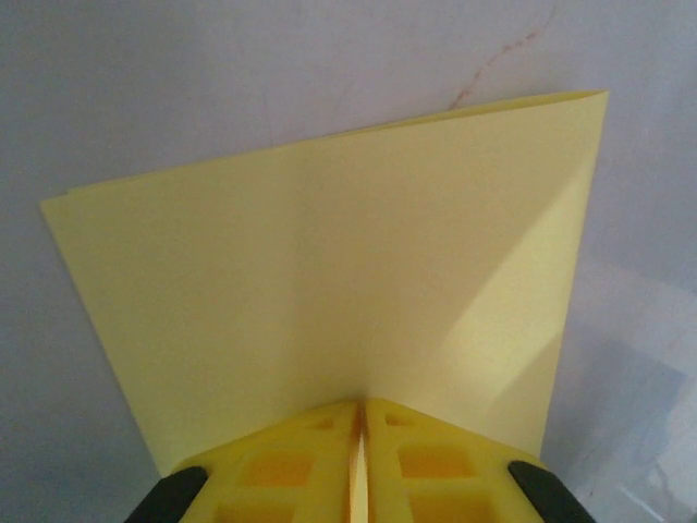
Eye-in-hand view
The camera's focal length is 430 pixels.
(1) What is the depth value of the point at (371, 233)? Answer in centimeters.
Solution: 7.6 centimeters.
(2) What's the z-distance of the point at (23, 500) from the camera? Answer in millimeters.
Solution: 62 millimeters.
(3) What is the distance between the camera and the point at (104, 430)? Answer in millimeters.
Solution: 64 millimeters.
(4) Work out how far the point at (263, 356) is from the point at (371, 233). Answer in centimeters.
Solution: 2.9 centimeters.
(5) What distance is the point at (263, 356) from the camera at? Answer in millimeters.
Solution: 74 millimeters.
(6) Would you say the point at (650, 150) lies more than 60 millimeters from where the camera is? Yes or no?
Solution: Yes.
